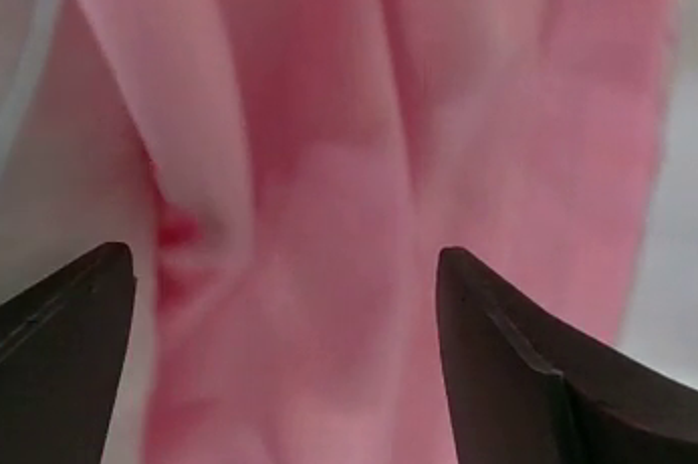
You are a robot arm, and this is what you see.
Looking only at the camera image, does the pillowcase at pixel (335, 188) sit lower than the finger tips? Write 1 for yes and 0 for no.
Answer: 0
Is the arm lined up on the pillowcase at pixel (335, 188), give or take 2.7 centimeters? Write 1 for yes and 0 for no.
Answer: 1
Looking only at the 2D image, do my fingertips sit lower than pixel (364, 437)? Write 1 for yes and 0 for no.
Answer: 0
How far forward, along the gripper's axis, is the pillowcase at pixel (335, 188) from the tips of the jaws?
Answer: 2.3 centimeters
